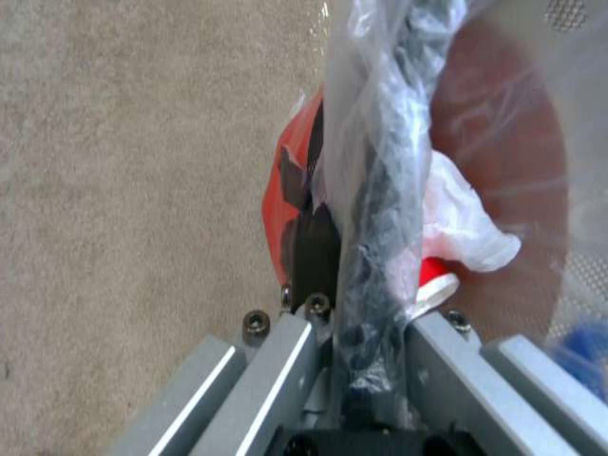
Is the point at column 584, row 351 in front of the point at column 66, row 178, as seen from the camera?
yes
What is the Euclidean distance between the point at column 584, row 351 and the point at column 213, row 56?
approx. 17.8 in
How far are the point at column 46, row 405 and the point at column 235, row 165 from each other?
approx. 11.7 in
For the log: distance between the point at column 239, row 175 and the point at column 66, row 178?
approx. 8.0 in
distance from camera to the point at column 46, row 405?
approx. 13.2 in
